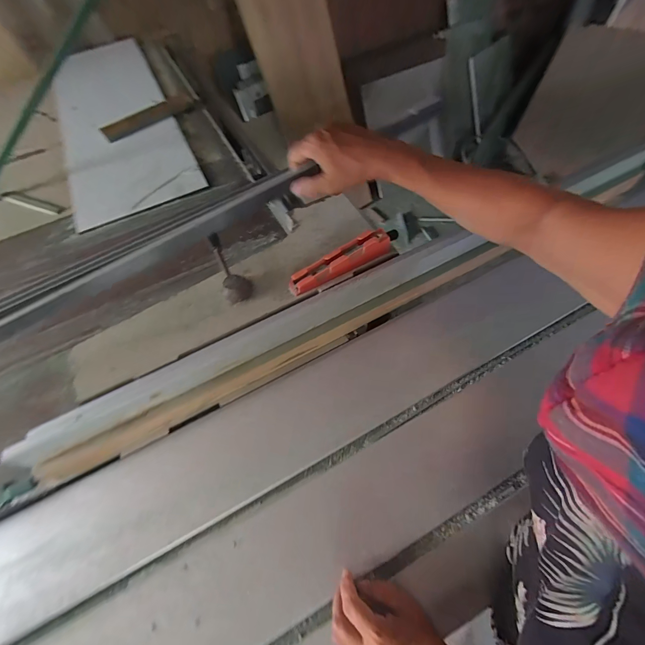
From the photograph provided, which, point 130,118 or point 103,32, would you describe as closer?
point 130,118

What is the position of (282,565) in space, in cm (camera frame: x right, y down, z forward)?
(-5.1, 30.4, 41.0)

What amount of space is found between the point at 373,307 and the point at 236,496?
0.35 meters

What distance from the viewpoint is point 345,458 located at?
0.48 meters

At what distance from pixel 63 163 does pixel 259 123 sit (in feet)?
2.65

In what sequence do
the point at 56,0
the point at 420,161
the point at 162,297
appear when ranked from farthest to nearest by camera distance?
the point at 56,0, the point at 162,297, the point at 420,161

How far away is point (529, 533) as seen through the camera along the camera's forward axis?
0.35 meters

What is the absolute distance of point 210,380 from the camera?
0.49 metres

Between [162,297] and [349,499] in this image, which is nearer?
[349,499]

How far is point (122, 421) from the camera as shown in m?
0.46

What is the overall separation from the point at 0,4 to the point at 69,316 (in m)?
1.04

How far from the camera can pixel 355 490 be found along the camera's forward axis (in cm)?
44.7

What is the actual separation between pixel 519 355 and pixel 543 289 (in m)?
0.12

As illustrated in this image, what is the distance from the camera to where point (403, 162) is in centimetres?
37.2

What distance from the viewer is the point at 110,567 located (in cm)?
42.1

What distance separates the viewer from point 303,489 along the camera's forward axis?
0.45 meters

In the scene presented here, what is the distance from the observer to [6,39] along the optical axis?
0.98 metres

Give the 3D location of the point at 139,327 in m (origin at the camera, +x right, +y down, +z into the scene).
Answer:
(-0.295, 0.008, 0.528)

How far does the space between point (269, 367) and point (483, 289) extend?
390mm

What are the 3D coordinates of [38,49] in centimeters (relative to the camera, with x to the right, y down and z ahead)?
(-89.3, -85.7, 103.1)

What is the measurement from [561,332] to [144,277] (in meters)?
0.76

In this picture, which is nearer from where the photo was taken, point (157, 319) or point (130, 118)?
point (157, 319)

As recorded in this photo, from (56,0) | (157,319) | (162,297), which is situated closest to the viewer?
(157,319)
